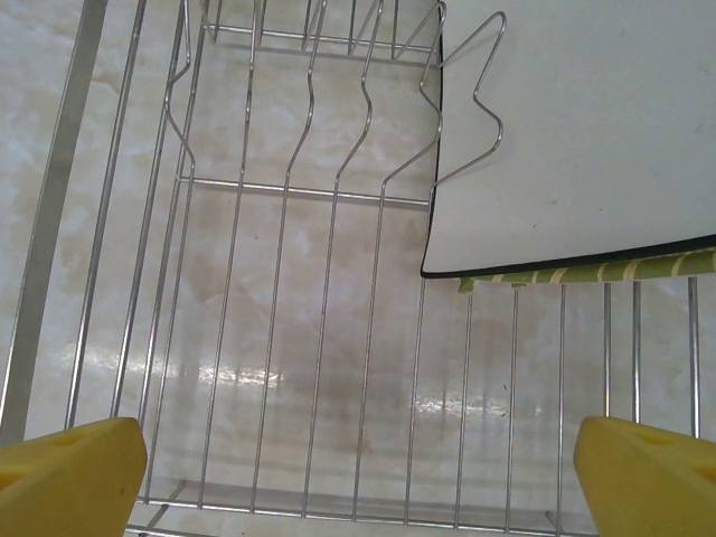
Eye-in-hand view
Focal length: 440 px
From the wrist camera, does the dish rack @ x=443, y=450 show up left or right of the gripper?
Right.

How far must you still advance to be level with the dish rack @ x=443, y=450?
About 137 mm.

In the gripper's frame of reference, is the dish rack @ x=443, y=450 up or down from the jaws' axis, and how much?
Down by 154 mm.

